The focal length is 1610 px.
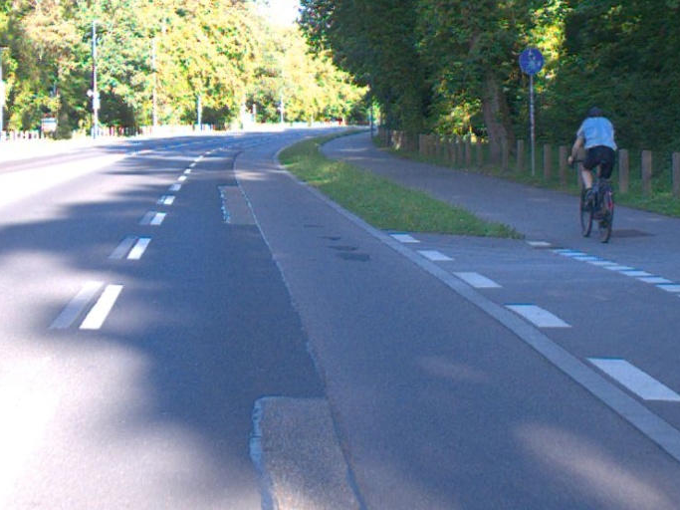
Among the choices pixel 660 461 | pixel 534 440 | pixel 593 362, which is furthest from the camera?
pixel 593 362

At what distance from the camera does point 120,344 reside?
11.0m

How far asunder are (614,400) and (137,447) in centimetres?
281

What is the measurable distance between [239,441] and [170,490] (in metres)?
0.89

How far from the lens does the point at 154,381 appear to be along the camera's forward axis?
957 centimetres

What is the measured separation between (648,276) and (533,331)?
4.44m

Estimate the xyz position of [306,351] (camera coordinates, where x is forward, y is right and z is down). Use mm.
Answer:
(10920, -234, 617)

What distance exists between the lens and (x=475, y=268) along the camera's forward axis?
1696 cm

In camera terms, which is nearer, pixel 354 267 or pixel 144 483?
pixel 144 483

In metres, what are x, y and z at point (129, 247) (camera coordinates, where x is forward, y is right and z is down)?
(19.58, -2.56, -0.09)

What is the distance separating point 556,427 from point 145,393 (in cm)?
230

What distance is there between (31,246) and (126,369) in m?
9.89

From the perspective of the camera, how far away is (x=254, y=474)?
7.10 metres

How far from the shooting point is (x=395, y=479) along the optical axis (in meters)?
7.06

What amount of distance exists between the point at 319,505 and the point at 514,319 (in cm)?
617

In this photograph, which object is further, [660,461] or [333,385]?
[333,385]

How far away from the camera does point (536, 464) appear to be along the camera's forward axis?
24.4ft

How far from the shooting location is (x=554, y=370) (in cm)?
1022

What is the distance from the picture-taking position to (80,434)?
8002 millimetres

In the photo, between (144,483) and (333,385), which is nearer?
(144,483)

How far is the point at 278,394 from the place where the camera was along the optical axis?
9.15 meters

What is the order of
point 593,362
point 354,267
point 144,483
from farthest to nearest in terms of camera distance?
point 354,267 > point 593,362 > point 144,483

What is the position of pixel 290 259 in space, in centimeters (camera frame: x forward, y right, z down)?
(1802, -56, 5)
